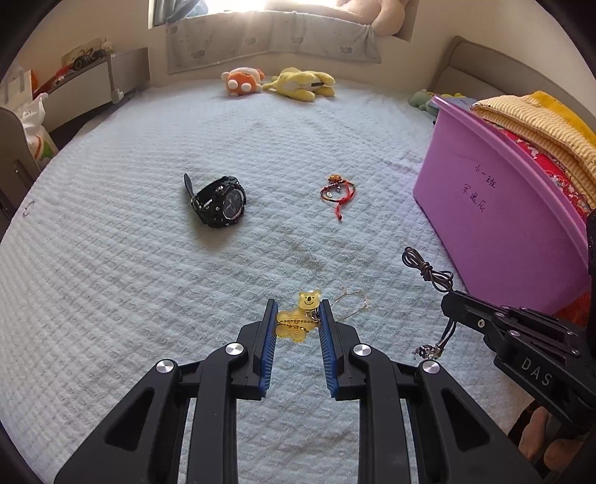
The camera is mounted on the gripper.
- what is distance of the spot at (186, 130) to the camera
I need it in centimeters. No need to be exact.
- That's 45cm.
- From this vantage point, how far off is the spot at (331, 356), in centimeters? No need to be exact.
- Close to 8cm.
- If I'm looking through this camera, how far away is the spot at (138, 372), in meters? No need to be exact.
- Its depth is about 0.15m.
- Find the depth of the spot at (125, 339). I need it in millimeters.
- The depth is 169mm.
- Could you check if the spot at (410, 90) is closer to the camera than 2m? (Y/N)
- Y
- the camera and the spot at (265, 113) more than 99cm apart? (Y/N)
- N
